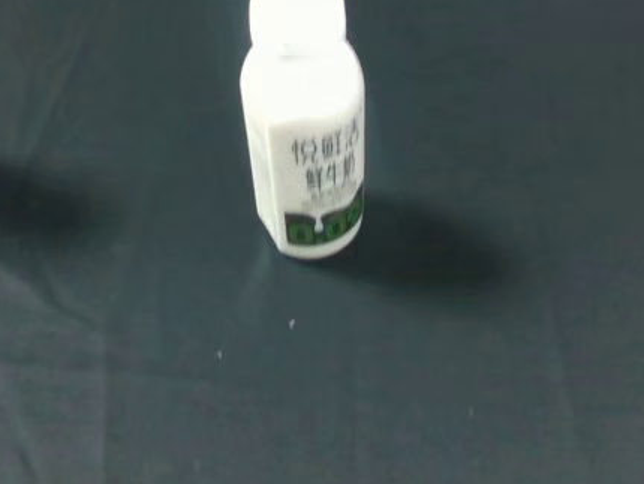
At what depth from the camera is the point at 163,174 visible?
1.743ft

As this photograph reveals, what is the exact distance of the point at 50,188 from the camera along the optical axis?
525mm

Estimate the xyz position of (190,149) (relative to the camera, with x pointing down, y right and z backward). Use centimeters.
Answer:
(-5.6, -8.0, -54.4)

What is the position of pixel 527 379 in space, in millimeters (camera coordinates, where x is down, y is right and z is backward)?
(66, 99, -444)

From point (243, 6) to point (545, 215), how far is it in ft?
0.867

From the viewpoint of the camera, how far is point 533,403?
436 mm

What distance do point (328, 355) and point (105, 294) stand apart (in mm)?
124

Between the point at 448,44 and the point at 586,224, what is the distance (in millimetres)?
167

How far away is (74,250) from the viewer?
496 millimetres

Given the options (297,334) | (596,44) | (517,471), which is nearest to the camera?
(517,471)

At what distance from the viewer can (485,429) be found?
428 mm

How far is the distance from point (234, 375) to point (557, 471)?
0.512 ft

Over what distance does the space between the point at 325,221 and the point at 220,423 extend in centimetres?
11.4

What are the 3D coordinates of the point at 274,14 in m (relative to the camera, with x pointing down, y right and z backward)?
(-0.098, -0.020, -0.387)

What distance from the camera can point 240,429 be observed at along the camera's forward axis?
0.428 m

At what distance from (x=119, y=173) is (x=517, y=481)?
0.282 m

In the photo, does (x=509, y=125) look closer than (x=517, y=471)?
No

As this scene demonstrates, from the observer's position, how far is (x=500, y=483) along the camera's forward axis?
0.412 metres

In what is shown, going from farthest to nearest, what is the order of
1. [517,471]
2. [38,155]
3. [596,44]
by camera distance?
1. [596,44]
2. [38,155]
3. [517,471]

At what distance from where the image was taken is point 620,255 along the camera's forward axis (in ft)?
1.604

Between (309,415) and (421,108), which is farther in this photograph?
(421,108)

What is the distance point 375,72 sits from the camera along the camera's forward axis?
0.585 meters
